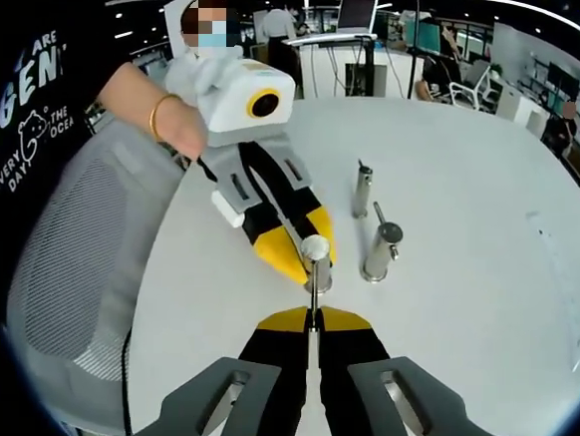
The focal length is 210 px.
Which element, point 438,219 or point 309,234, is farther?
point 438,219

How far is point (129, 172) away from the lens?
0.264 m

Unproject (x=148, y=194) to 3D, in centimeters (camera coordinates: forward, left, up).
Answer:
(29.7, 23.9, 3.9)

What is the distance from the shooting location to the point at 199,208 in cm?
27.4

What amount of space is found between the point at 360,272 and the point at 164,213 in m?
0.316

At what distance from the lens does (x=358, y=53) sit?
1.353 metres

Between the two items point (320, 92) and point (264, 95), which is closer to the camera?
point (264, 95)

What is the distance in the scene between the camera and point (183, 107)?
0.179 m

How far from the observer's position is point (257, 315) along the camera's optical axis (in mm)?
174

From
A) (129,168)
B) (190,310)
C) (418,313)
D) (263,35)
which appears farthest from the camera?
(263,35)

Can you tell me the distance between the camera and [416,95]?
5.007 ft

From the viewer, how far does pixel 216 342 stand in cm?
16.0

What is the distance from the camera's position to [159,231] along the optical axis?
256 millimetres

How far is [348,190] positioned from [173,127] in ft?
0.715

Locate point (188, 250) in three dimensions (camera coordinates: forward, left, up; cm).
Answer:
(23.0, 12.1, -3.9)

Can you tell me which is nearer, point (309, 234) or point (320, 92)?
point (309, 234)

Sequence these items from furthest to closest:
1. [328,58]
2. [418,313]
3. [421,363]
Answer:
[328,58], [418,313], [421,363]

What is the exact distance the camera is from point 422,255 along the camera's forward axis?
185 mm

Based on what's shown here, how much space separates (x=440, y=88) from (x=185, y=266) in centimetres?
253.4

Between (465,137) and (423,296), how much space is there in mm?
406

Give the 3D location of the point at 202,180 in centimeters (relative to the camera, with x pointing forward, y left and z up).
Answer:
(31.5, 14.0, 6.0)

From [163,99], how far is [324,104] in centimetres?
38.1

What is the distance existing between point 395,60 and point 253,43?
305.9 cm
